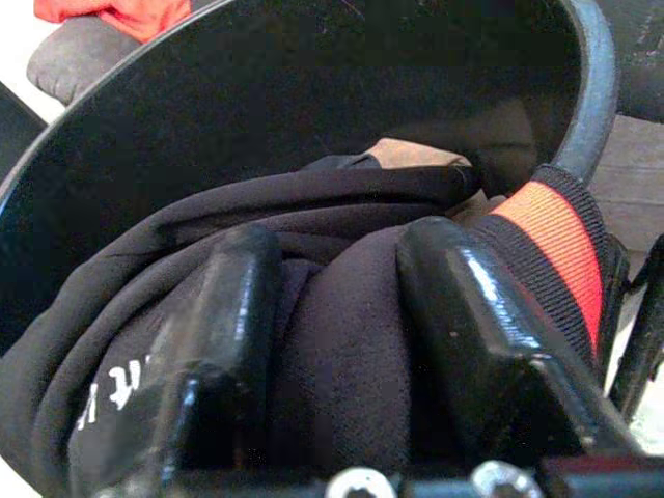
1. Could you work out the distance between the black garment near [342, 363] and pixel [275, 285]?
1.9 cm
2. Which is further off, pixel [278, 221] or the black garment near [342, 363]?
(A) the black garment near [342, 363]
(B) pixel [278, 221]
B
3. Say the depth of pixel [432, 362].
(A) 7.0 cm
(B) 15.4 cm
A
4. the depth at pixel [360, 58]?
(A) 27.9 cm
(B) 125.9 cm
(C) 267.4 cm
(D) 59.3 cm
A
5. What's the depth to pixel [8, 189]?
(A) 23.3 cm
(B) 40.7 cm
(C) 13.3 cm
A
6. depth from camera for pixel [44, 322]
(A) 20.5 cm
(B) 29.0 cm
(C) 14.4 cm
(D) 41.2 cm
C
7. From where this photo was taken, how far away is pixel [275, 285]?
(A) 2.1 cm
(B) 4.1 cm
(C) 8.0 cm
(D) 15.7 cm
C
